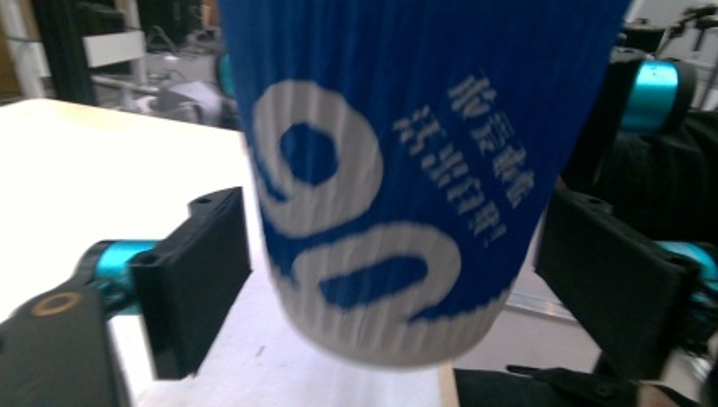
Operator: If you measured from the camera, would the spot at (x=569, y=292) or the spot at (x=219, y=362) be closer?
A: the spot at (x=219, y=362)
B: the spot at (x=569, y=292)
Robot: B: the spot at (x=569, y=292)
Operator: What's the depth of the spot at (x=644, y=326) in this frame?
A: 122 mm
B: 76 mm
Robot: B: 76 mm
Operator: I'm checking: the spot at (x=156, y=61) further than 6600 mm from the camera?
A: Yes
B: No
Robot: B: No
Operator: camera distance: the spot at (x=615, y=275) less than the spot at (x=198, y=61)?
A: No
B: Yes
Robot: B: Yes
